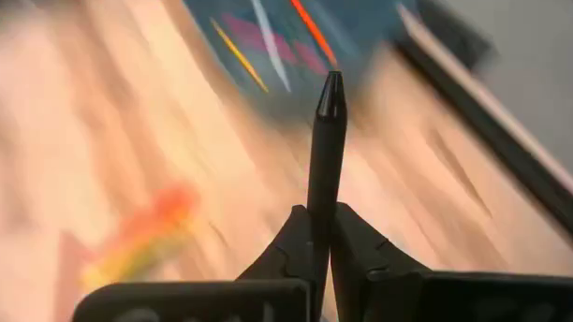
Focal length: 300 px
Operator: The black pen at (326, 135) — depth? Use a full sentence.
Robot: The camera is separated from the black pen at (326, 135) by 8.8 cm.
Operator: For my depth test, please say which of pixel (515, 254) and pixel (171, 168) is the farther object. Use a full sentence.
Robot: Of the two, pixel (515, 254) and pixel (171, 168), the farther is pixel (171, 168).
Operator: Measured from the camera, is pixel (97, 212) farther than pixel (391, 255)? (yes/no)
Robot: Yes.
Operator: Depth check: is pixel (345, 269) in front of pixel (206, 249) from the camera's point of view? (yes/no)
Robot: Yes.
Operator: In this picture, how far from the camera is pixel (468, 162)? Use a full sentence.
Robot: Pixel (468, 162) lies at roughly 33.2 cm from the camera.
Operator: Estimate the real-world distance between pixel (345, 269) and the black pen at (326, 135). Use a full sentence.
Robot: The actual distance between pixel (345, 269) and the black pen at (326, 135) is close to 3.7 cm.
